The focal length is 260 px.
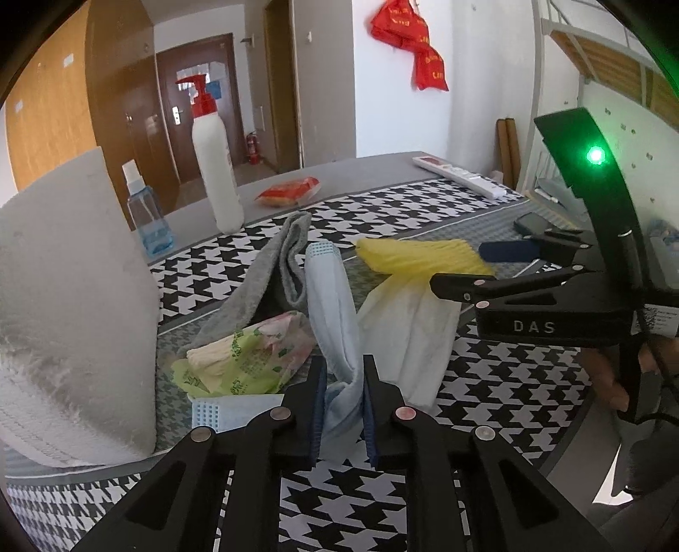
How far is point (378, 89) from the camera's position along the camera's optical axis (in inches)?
40.25

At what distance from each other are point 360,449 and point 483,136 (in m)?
2.207

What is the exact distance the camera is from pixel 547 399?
5.12 inches

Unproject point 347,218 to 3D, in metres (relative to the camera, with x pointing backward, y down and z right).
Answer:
(-0.302, -0.092, 0.007)

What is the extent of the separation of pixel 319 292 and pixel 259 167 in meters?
3.396

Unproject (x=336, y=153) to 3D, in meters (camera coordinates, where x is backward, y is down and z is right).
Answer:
(-1.413, -0.855, -0.029)

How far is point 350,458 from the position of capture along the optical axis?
0.403 feet

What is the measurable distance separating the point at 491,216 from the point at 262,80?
9.729 ft

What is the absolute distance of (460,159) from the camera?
1.582 metres

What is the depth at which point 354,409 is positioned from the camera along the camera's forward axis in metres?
0.094

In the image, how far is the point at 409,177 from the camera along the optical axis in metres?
0.404

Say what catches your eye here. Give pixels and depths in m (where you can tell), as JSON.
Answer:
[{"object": "grey sock", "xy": [275, 263], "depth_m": 0.166}, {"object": "twisted light blue face mask", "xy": [329, 306], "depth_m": 0.123}, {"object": "green-printed plastic packet", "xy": [250, 356], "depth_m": 0.134}, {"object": "white foam board", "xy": [72, 297]}]

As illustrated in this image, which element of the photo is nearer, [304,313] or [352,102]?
[304,313]

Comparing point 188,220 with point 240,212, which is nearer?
point 240,212

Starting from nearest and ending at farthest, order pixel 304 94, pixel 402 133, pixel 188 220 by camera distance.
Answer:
pixel 188 220, pixel 402 133, pixel 304 94

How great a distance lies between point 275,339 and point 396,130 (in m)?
1.484

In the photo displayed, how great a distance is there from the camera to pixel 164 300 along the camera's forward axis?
0.215 metres

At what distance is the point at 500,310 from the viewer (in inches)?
4.20
